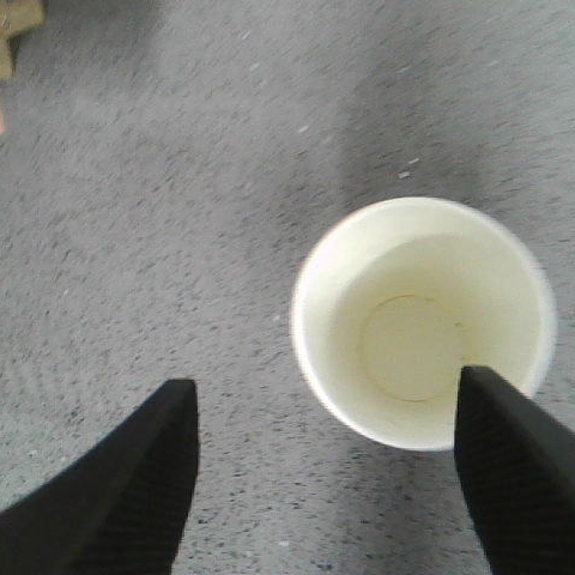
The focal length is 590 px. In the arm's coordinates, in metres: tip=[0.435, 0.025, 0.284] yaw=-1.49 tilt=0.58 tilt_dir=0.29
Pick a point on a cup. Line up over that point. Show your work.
Cup: pixel (418, 288)
Where the gripper would land: (353, 393)
Offset right in the image ≈ 0.029 m
Offset up in the image ≈ 0.052 m
Image right, in the arm's axes = (cos(yaw), sin(yaw)) = (cos(-1.49), sin(-1.49)) = (0.081, -0.997)
Image up, in the arm's axes = (-sin(yaw), cos(yaw)) = (0.997, 0.081)
Move = offset right × image right + offset up × image up = 0.029 × (0.081, -0.997) + 0.052 × (0.997, 0.081) = (0.054, -0.025) m
Goal = tip + move = (0.435, 0.025) + (0.054, -0.025) = (0.489, 0.000) m
Distance to move = √(0.054² + (-0.025)²) = 0.060 m
Lined up before moving (within 0.02 m)? 0.060 ≥ 0.02, so no
